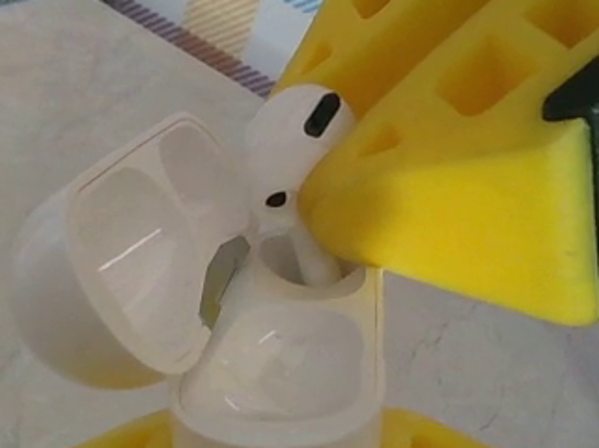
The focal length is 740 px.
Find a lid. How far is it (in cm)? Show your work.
Position in the image: (112, 256)
Edges: (75, 179), (203, 349)
Span in pixels = √((203 − 75)² + (349 − 179)²) = 213 px
Physical span ≈ 2.1 cm
Depth = focal length × physical span / span in pixels = 740 × 2.1 / 213 = 7.3 cm
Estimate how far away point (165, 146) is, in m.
0.09
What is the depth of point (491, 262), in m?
0.09
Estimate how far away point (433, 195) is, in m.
0.09
